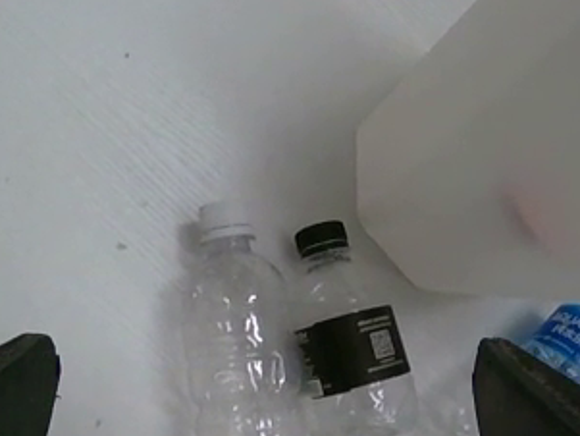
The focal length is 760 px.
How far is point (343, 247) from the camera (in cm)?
46.6
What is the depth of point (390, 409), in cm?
43.6
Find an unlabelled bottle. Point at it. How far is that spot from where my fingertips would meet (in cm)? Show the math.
Where the fingertips would meet: pixel (260, 353), depth ≈ 14.9 cm
Unlabelled bottle: pixel (239, 348), depth ≈ 42.0 cm
Ahead = object depth - fingertip depth = 42.0 - 14.9 = 27.1 cm
Right of the fingertips ≈ -2.1 cm
Down from the fingertips ≈ 2.8 cm
Straight-line distance = √(ahead² + right² + down²) = √(27.1² + (-2.1)² + 2.8²) = 27.3 cm
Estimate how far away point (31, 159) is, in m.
0.443
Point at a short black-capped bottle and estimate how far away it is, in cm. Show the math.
Position in the image: (361, 384)
Opposite edges: (299, 338), (397, 326)
Span in the image = √((397 - 299)² + (338 - 326)²) = 99 px
Actual span ≈ 5.8 cm
Depth = focal length × actual span / span in the image = 760 × 5.8 / 99 = 44.5 cm
